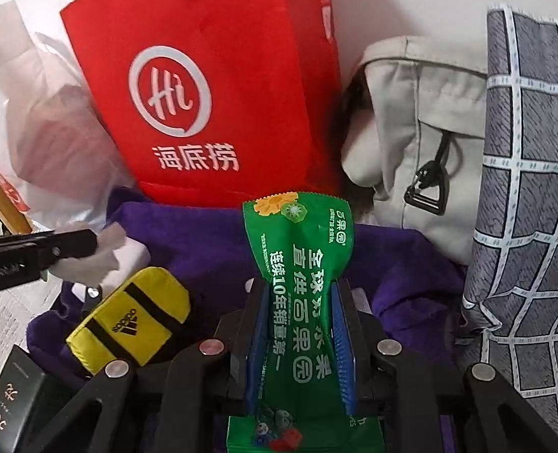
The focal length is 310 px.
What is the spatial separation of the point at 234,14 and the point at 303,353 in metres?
0.199

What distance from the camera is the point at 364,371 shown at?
71mm

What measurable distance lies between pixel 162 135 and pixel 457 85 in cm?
24.7

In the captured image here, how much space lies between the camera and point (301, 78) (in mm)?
195

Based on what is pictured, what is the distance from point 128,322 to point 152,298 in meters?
0.029

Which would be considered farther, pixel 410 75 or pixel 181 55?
pixel 181 55

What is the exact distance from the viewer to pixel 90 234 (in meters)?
0.189

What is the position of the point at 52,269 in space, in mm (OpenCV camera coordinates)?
(-143, 29, 157)

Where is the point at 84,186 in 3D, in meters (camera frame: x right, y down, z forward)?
(-0.239, -0.045, 0.326)

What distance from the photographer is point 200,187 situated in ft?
0.986

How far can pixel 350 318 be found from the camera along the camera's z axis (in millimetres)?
91

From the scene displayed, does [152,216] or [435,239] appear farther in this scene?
[152,216]

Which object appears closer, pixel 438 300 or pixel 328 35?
pixel 438 300

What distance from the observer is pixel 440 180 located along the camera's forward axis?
0.203 metres

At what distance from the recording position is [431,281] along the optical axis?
0.200 m

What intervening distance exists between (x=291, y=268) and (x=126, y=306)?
17.2 cm

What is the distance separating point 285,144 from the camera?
0.235 metres
